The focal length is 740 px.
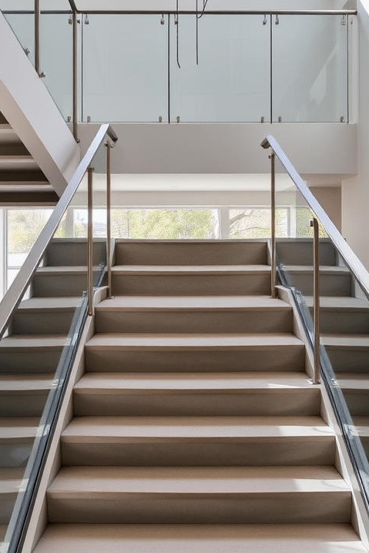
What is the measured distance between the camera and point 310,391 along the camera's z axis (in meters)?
3.56

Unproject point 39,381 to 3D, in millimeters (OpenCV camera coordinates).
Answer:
(-578, 413, 3006)

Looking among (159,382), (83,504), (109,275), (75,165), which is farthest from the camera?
(75,165)

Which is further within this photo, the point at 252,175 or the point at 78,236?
the point at 252,175

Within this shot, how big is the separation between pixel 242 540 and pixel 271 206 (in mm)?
2476

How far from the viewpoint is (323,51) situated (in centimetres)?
635

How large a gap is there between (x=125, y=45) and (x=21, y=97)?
7.98ft

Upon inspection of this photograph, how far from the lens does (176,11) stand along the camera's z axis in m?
6.22

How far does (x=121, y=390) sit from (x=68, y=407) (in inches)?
10.3

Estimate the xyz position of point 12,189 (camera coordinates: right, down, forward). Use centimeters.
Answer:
(-147, -75, 628)

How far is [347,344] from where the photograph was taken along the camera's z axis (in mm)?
3133

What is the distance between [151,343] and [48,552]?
134 cm

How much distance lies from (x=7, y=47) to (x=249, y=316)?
6.45 feet

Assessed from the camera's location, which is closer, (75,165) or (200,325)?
(200,325)

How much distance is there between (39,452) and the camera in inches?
120

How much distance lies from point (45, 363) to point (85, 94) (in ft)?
11.1

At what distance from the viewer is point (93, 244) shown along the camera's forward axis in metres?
4.19

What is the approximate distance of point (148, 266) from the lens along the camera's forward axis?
4932 mm

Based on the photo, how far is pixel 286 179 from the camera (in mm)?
4582

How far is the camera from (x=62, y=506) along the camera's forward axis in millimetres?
3065

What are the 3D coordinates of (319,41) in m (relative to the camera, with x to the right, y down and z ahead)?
(1.20, -2.08, 6.35)

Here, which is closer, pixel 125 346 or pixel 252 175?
pixel 125 346

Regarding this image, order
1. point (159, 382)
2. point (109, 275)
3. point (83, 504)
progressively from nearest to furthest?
point (83, 504) < point (159, 382) < point (109, 275)
